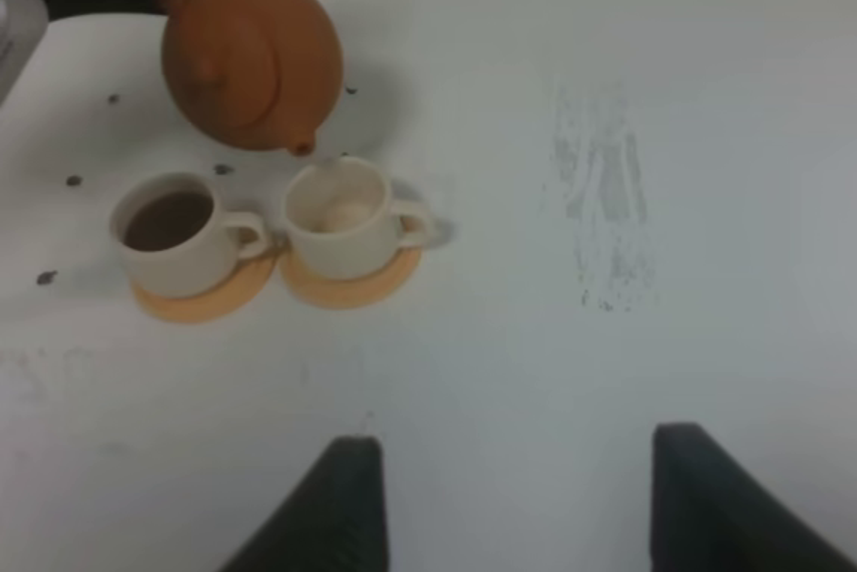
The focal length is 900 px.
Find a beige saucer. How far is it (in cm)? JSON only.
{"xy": [203, 308], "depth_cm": 31.7}
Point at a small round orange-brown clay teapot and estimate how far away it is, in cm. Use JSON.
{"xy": [254, 66], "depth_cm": 28.0}
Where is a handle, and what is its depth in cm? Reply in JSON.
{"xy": [236, 220], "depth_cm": 31.4}
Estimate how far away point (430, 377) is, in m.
0.289
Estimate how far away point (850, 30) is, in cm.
39.2
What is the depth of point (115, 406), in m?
0.295
